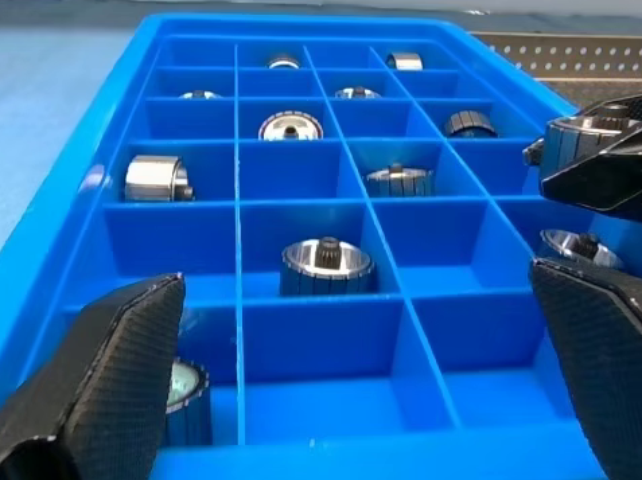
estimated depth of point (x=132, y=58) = 273 millimeters.
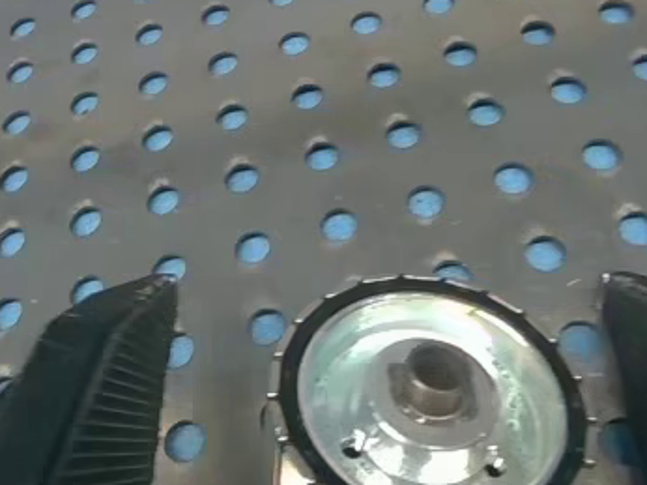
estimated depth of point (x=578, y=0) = 158 millimeters.
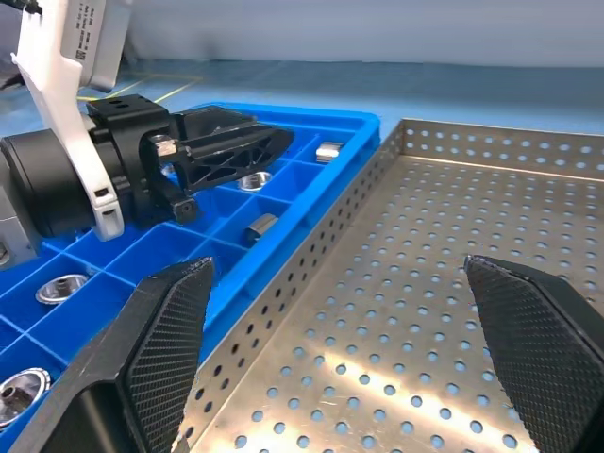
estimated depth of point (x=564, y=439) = 65 millimeters.
